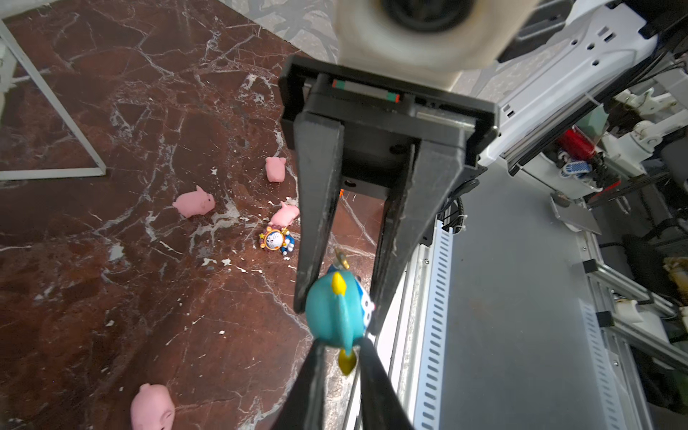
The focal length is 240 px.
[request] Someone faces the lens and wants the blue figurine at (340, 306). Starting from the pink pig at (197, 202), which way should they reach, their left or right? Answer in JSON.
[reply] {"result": "left"}
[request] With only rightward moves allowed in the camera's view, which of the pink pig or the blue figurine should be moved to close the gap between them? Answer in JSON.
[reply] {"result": "the pink pig"}
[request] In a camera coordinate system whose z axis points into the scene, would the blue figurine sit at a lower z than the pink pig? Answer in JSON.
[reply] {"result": "yes"}
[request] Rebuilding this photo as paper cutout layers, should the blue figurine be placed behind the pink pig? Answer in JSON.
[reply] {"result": "no"}
